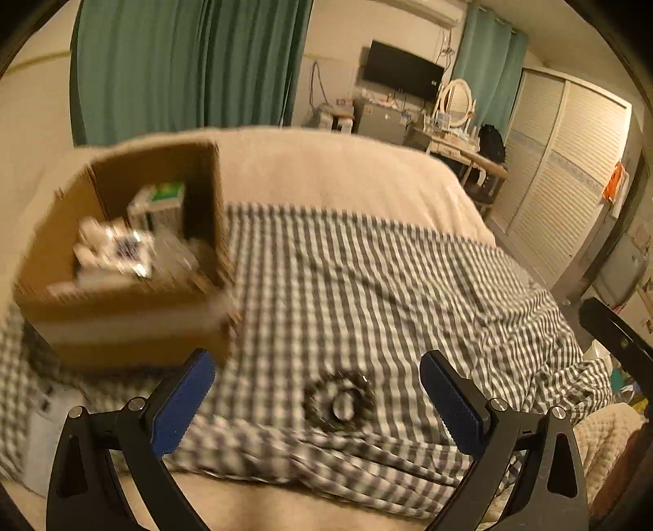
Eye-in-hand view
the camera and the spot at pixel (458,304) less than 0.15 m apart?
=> No
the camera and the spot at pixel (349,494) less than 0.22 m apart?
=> Yes
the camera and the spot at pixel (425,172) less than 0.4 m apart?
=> No
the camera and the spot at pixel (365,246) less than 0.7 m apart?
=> Yes
